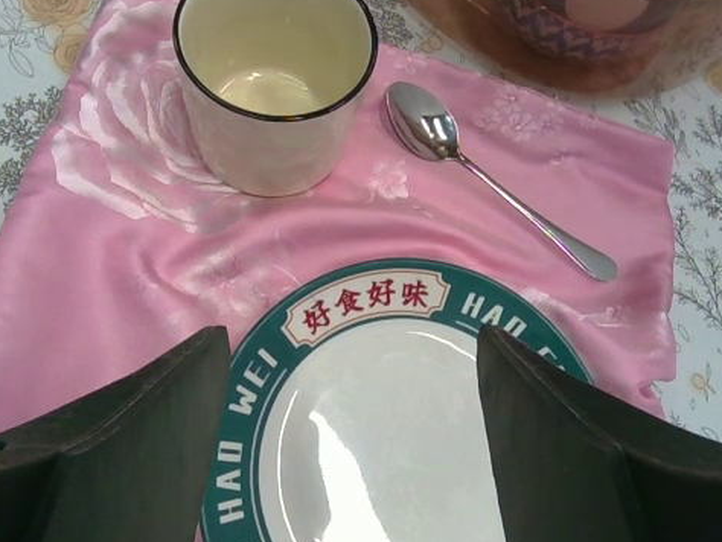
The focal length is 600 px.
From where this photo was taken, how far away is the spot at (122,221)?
It's 28.7 cm away.
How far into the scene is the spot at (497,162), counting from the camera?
Approximately 35.7 cm.
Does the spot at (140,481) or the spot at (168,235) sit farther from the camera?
The spot at (168,235) sits farther back.
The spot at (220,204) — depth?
Depth: 30.8 cm.
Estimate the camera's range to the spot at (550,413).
Close to 9.2 cm.
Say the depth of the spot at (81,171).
Somewhere near 28.5 cm.
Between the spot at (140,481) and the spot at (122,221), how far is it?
Best guess: 22.1 cm.
